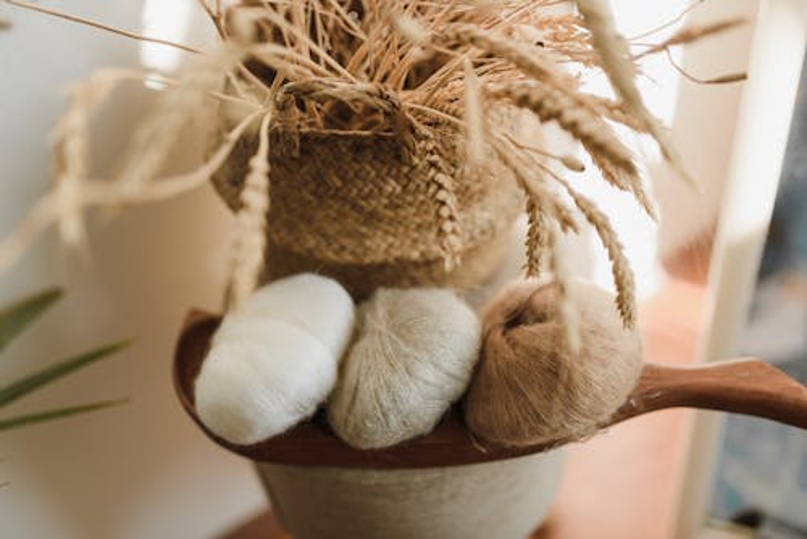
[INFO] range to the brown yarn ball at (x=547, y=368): 0.518 m
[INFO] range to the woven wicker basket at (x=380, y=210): 0.558 m
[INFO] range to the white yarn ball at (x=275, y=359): 0.512 m
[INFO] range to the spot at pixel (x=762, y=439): 0.716 m
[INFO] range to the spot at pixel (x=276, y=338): 0.521 m
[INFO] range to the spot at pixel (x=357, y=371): 0.530 m
